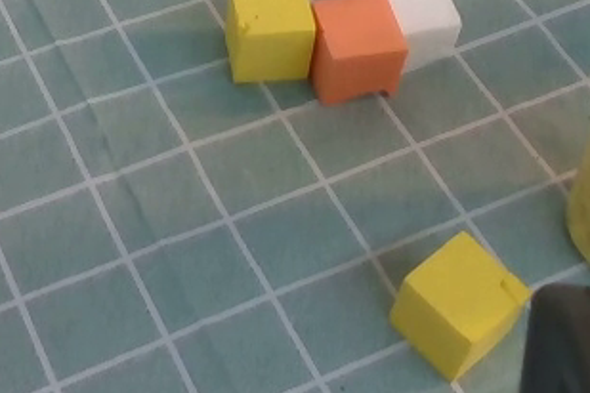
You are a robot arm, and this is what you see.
Of the yellow block at 461,300 and the orange block at 361,46, the one sitting further away is the orange block.
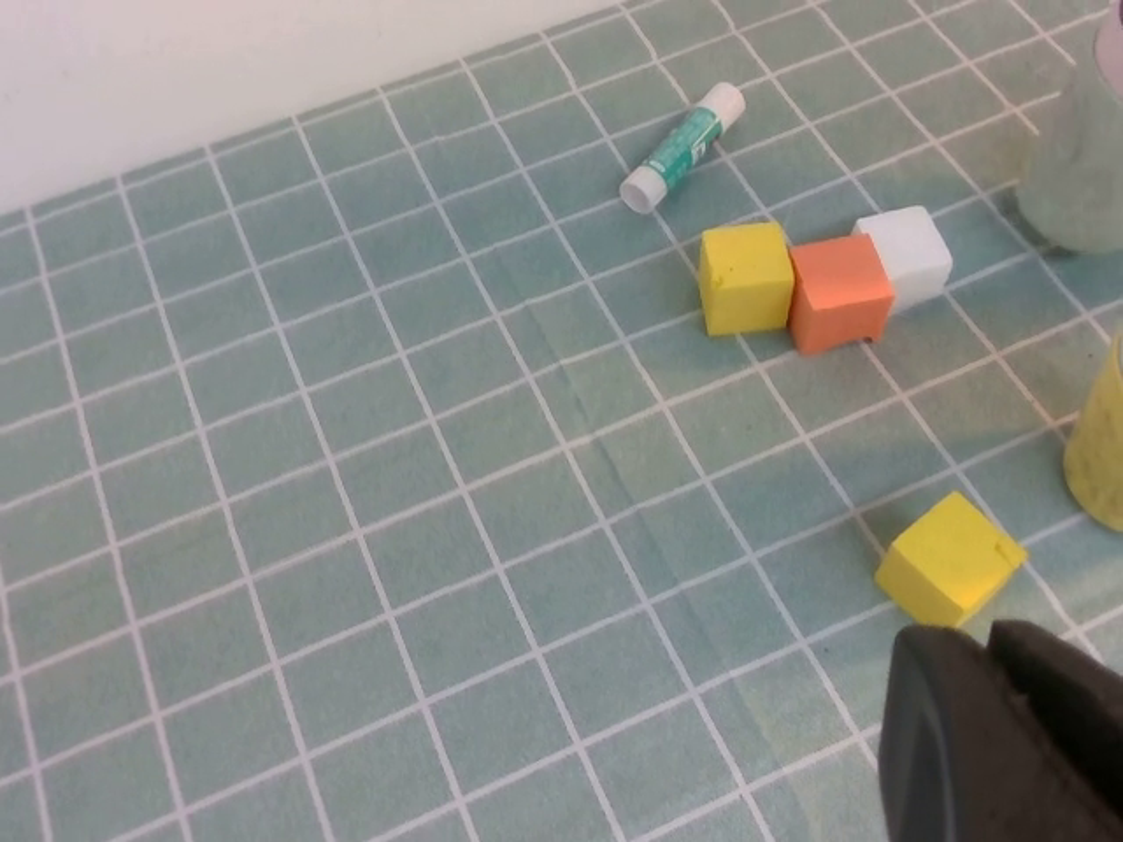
Of the orange block at 844,290 and the yellow block at 953,560, the one sitting further away is the orange block.
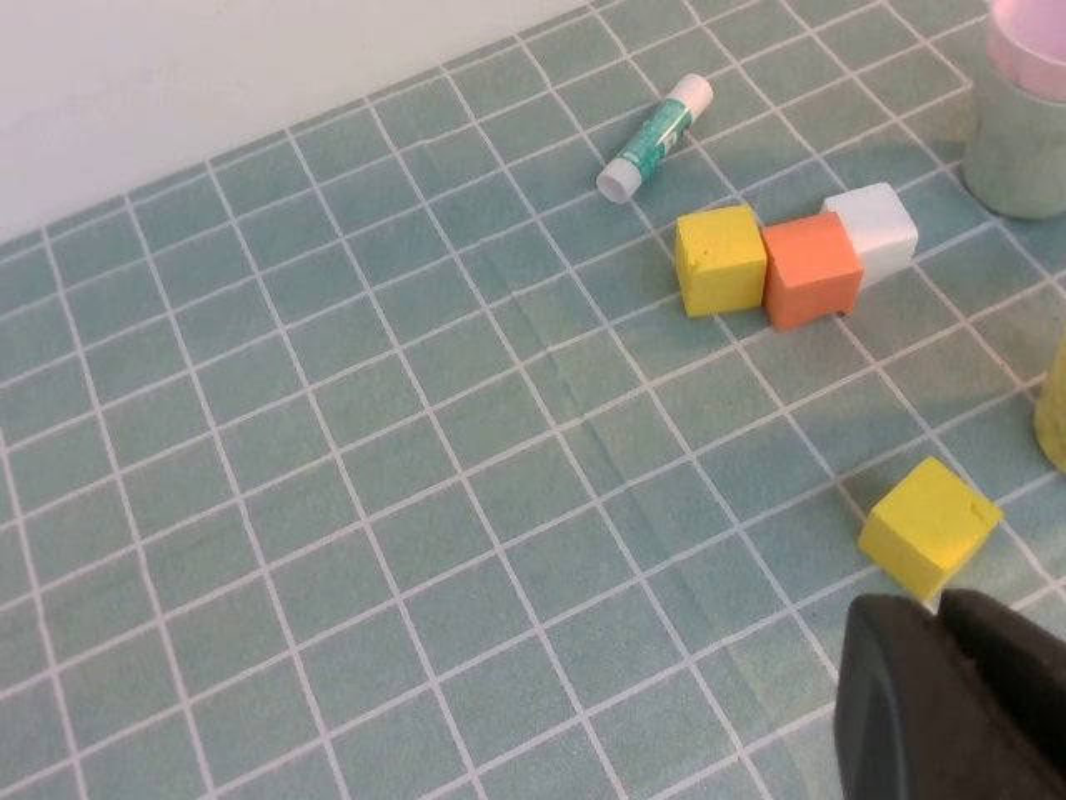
Of the yellow block at 930,524 and the orange block at 816,267, the one sitting further away is the orange block.
